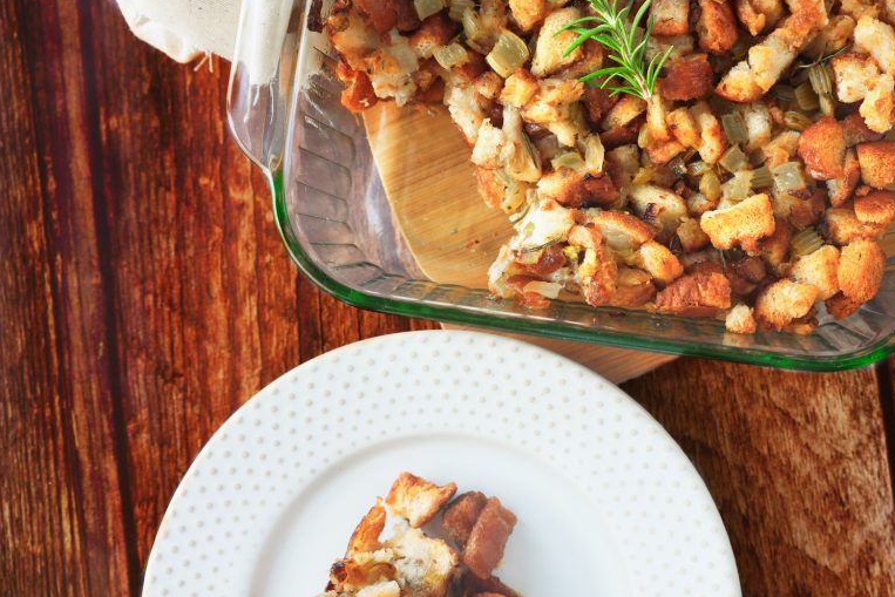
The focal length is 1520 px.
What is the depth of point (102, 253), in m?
0.57
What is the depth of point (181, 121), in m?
0.57
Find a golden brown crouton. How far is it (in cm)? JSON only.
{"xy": [488, 538], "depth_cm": 52.7}
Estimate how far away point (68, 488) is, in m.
0.57
